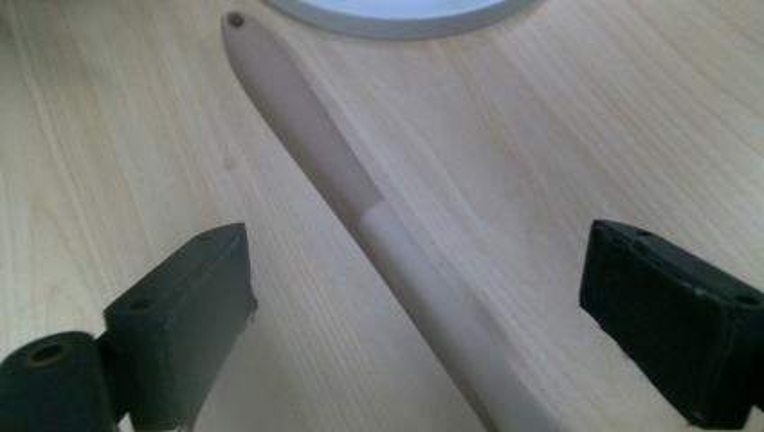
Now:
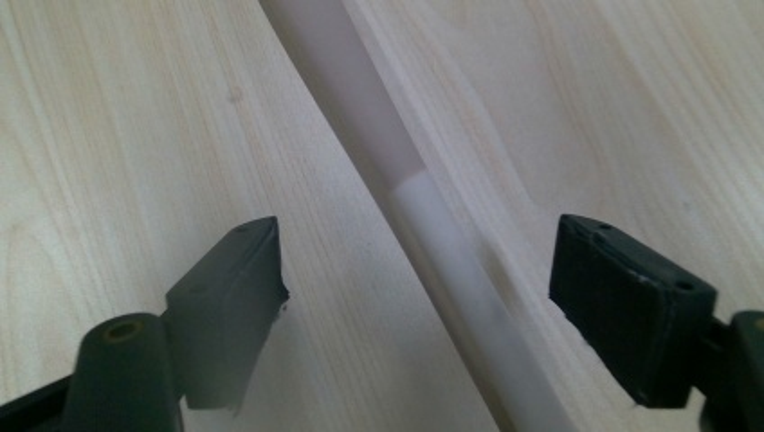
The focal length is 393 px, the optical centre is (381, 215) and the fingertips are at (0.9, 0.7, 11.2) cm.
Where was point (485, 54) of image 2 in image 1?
[427, 109]
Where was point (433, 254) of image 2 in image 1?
[400, 269]
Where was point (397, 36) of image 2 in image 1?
[355, 103]
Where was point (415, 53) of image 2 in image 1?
[370, 114]
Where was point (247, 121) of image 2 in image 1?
[241, 182]
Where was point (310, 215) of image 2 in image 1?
[297, 250]
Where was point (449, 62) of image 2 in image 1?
[399, 117]
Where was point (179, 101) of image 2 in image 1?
[185, 173]
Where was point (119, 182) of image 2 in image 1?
[138, 242]
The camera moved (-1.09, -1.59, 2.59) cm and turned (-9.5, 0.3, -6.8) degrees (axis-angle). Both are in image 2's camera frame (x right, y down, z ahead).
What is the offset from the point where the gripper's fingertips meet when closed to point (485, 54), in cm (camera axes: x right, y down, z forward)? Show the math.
Same point in image 1: (427, 109)
Lens distortion: small
Without the rotation = (427, 109) rotated by (9.5, -0.3, 6.8) degrees = (445, 42)
Disparity in x = 445 − 485 = -40 px
Pixels from centre = 445 − 381 = 64 px
Depth = (focal length × move right − pixels from centre × move ahead) / disparity = (393 × (-1.09) − 64 × 2.59) / (-40) = (-428.37 − 165.76) / (-40) = -594.13 / (-40) = 14.9 cm
Right of the camera = (x − centre x) × depth / focal length = (485 − 381) × 14.9 / 393 = 3.9 cm
Down from the camera = (y − centre y) × depth / focal length = (54 − 215) × 14.9 / 393 = -6.1 cm
Offset = (right, down, depth) − fingertips = (3.9, -6.1, 14.9) − (0.9, 0.7, 11.2) = (3.0, -6.8, 3.7) cm
Between the fingers? no
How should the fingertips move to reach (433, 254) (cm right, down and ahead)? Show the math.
Same point in image 1: (400, 269)
Lens distortion: small
Without the rotation = (400, 269) rotated by (9.5, -0.3, 6.8) degrees = (395, 205)
Disparity in y = 205 − 254 = -49 px
Pixels from centre = 205 − 215 = -10 px
Depth = (focal length × move down − pixels from centre × move ahead) / disparity = (393 × (-1.59) − (-10) × 2.59) / (-49) = (-624.87 − (-25.9)) / (-49) = -598.97 / (-49) = 12.2 cm
Right of the camera = (x − centre x) × depth / focal length = (433 − 381) × 12.2 / 393 = 1.6 cm
Down from the camera = (y − centre y) × depth / focal length = (254 − 215) × 12.2 / 393 = 1.2 cm
Offset = (right, down, depth) − fingertips = (1.6, 1.2, 12.2) − (0.9, 0.7, 11.2) = (0.7, 0.5, 1.0) cm
Between the fingers? maybe
